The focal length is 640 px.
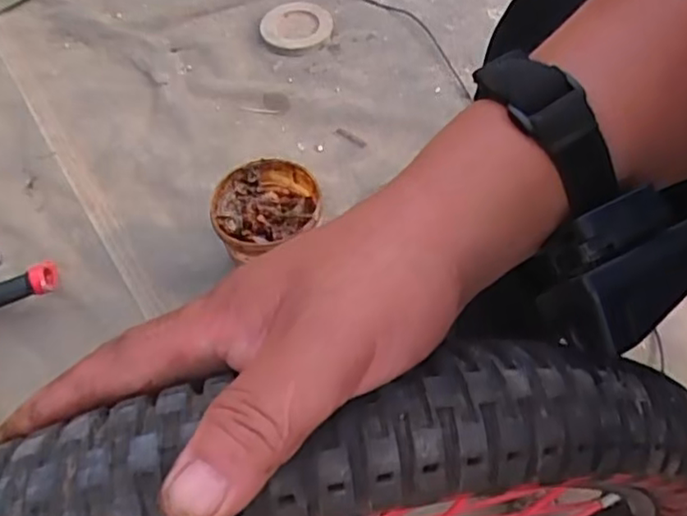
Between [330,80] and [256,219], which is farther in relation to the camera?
[330,80]

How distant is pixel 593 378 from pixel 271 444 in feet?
0.419

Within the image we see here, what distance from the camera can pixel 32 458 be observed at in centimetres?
19.8

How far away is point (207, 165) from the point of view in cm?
92.5

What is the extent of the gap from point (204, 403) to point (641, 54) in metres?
0.197

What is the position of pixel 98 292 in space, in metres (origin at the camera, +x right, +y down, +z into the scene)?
(-0.306, 0.041, 0.812)

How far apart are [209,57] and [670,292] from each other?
97.1 centimetres

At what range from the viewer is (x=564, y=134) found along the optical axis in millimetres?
221

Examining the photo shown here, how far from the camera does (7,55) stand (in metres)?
1.081

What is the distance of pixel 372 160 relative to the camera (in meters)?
0.921

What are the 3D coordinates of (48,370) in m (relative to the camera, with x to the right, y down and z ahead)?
(-0.357, 0.134, 0.790)

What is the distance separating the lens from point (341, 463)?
0.191 m

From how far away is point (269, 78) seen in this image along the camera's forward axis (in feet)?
3.407

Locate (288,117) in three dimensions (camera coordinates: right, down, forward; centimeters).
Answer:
(-8.5, -21.7, 98.0)

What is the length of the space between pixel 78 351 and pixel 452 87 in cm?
65.1

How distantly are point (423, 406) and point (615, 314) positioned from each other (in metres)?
0.073

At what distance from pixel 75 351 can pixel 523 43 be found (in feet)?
2.119

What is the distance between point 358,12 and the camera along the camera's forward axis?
44.50 inches

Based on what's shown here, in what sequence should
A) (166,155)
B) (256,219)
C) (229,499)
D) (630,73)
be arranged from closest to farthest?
(229,499), (630,73), (256,219), (166,155)

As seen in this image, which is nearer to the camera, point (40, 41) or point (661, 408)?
point (661, 408)

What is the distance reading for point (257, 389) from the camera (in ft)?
0.579

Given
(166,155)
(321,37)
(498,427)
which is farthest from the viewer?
(321,37)
